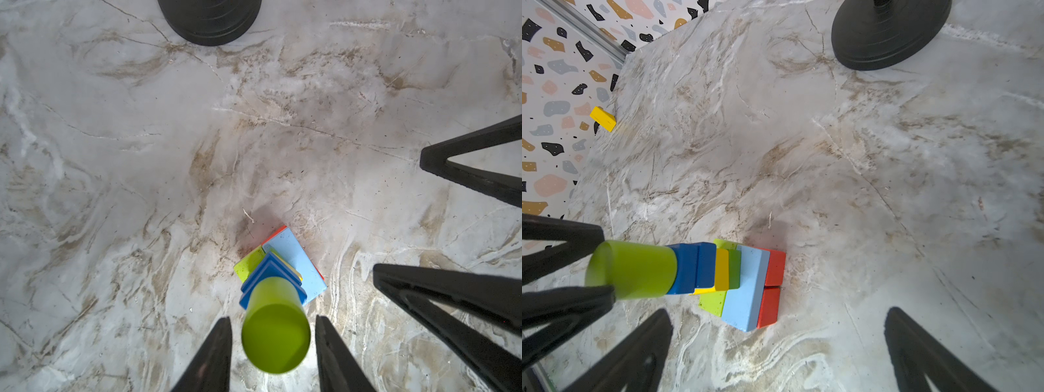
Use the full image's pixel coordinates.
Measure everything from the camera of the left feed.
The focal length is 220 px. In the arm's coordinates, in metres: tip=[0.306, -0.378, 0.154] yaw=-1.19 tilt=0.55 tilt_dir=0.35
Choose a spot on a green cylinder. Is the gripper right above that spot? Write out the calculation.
Green cylinder: pixel (275, 334)
Where the gripper would land: (274, 334)
Gap right in the picture ≈ 0.000 m
Gap up in the picture ≈ 0.001 m
Picture right, in the arm's axes = (cos(yaw), sin(yaw)) = (cos(-1.19), sin(-1.19)) = (0.372, -0.928)
Picture up, in the arm's axes = (-sin(yaw), cos(yaw)) = (0.928, 0.372)
Move = gap right × picture right + gap up × picture up = 0.000 × (0.372, -0.928) + 0.001 × (0.928, 0.372) = (0.001, 0.000) m
New position = tip + move = (0.306, -0.378) + (0.001, 0.000) = (0.307, -0.378) m
Distance to move = √(0.001² + 0.000²) = 0.001 m
Lined up (within 0.02 m)? 0.001 < 0.02, so yes
